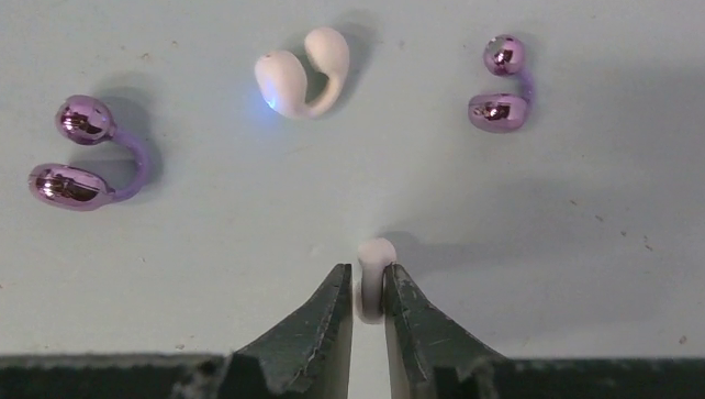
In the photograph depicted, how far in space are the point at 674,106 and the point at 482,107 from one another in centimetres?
9.1

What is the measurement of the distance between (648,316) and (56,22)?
241 millimetres

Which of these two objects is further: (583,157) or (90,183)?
(583,157)

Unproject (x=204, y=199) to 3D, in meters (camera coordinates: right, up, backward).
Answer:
(-0.044, 0.000, -0.143)

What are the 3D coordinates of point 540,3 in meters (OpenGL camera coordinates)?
(0.062, 0.065, -0.156)

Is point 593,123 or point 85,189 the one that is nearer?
point 85,189

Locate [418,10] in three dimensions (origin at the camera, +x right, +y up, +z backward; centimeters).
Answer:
(2.1, 5.8, -14.6)

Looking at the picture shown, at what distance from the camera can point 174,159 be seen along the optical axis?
13.8 cm

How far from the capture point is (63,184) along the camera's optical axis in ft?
0.392

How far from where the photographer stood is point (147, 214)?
140 mm

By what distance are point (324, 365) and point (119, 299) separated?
0.320 ft

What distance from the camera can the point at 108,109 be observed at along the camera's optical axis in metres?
0.131

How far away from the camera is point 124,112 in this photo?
0.132 meters

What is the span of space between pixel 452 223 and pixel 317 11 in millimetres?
82

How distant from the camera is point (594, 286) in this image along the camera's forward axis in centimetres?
18.9

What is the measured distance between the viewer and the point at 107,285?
0.463 ft

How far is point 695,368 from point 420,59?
0.426 feet

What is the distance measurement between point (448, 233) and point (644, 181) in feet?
0.283

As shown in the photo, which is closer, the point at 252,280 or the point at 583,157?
the point at 252,280

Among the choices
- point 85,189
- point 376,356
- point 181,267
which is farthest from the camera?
point 376,356

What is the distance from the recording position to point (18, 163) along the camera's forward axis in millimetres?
129

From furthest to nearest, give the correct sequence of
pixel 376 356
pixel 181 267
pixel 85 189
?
pixel 376 356 > pixel 181 267 > pixel 85 189

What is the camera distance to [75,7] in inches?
4.89
